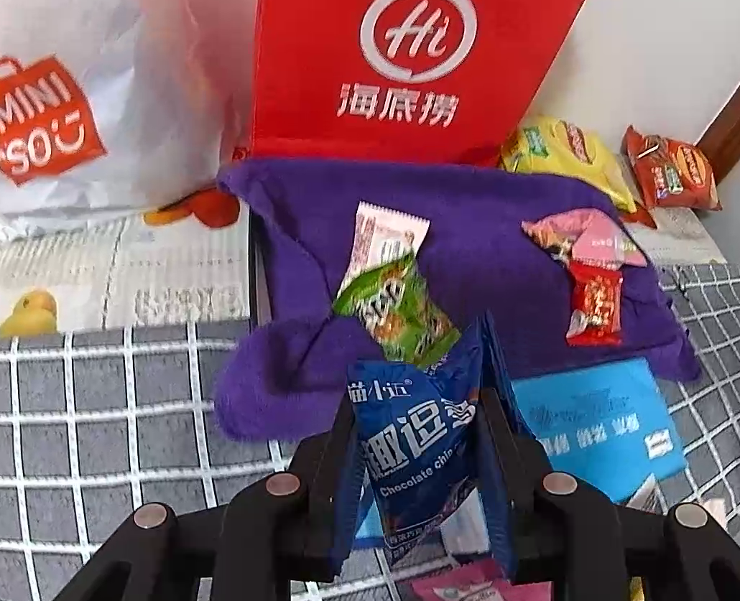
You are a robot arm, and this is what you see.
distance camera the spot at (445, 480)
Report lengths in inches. The camera is 4.0 inches from the spot at (445, 480).
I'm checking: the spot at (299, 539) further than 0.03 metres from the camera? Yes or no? yes
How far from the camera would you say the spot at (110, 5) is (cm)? It's about 17.1 centimetres away.
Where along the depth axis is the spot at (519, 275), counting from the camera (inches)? Its depth is about 14.0 inches.
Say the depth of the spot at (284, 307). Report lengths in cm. It's about 28.9 centimetres away.
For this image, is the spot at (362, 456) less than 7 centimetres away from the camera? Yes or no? no
